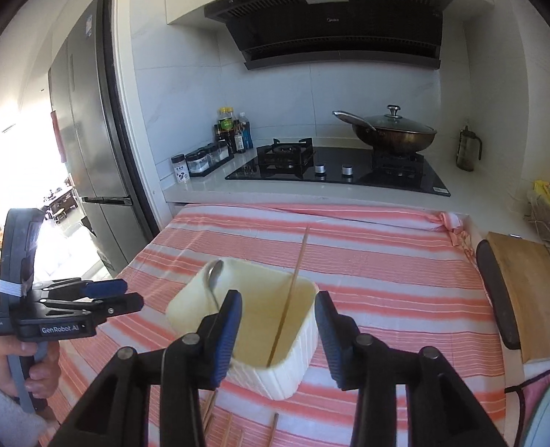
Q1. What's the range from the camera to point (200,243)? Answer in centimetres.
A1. 56.7

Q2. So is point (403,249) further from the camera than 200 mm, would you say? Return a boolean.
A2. true

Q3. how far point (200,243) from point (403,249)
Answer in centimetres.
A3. 49.7

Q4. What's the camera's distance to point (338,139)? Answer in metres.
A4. 1.029

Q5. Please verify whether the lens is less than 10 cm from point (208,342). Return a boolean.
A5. true

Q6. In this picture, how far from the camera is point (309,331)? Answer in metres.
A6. 0.225

